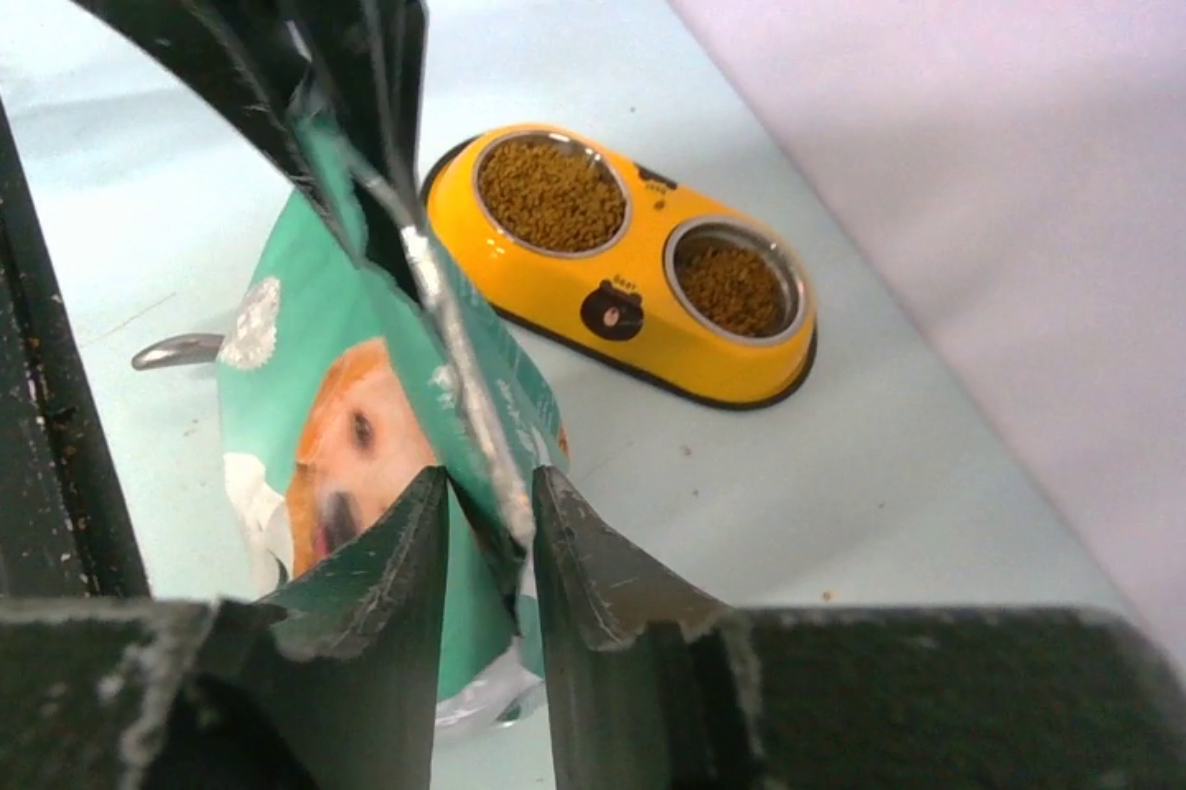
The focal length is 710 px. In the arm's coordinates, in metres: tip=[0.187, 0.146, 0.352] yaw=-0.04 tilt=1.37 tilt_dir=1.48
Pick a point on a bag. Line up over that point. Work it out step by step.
Bag: at (335, 377)
Where the gripper would land: (361, 667)
Error right in the image: about -0.035 m
Error up in the image: about 0.066 m
Image right, in the arm's axes = (cos(yaw), sin(yaw)) = (cos(-0.04), sin(-0.04)) = (0.999, -0.040)
Image up, in the arm's axes = (-sin(yaw), cos(yaw)) = (0.040, 0.999)
Move = error right * image right + error up * image up = -0.035 * (0.999, -0.040) + 0.066 * (0.040, 0.999) = (-0.032, 0.067) m
Target = tip + move = (0.187, 0.146) + (-0.032, 0.067) = (0.155, 0.213) m
Distance to move = sqrt((-0.032)^2 + 0.067^2) = 0.074 m
Lined up before the move (within 0.02 m)? 0.074 >= 0.02, so no
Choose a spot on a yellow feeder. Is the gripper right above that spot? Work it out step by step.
Yellow feeder: at (597, 297)
Where the gripper would land: (361, 667)
Error right in the image: about 0.159 m
Error up in the image: about 0.280 m
Image right, in the arm's axes = (cos(yaw), sin(yaw)) = (cos(-0.04), sin(-0.04)) = (0.999, -0.040)
Image up, in the arm's axes = (-sin(yaw), cos(yaw)) = (0.040, 0.999)
Move = error right * image right + error up * image up = 0.159 * (0.999, -0.040) + 0.280 * (0.040, 0.999) = (0.170, 0.273) m
Target = tip + move = (0.187, 0.146) + (0.170, 0.273) = (0.357, 0.419) m
Distance to move = sqrt(0.170^2 + 0.273^2) = 0.322 m
Lined up (within 0.02 m)? 0.322 >= 0.02, so no
